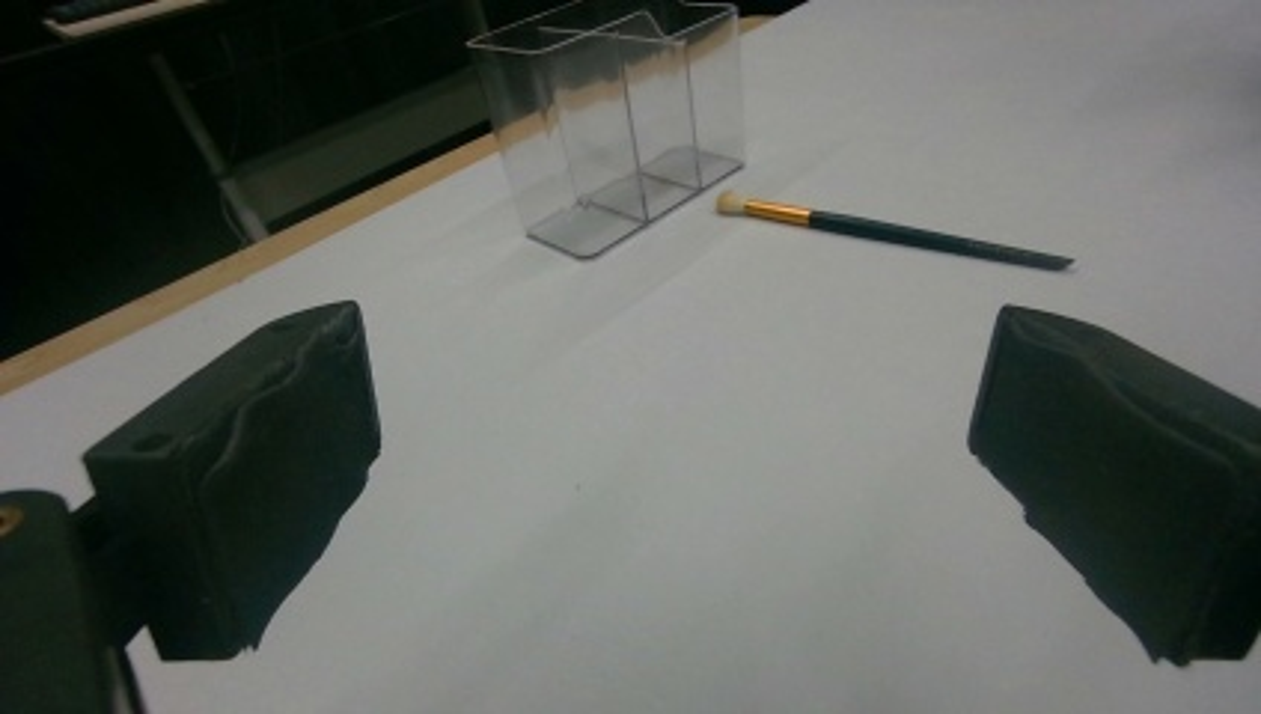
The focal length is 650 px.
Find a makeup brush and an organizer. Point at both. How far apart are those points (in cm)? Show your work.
Makeup brush: at (852, 227), depth ≈ 30.3 cm
Organizer: at (611, 72), depth ≈ 28.9 cm
Offset in the image plane ≈ 13.1 cm
Depth offset = 30.3 - 28.9 = 1.4 cm
Distance = sqrt(offset in the image plane^2 + depth offset^2) = sqrt(13.1^2 + 1.4^2) = 13.2 cm
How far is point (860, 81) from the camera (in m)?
0.461
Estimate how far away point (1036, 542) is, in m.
0.172
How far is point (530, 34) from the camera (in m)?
0.317
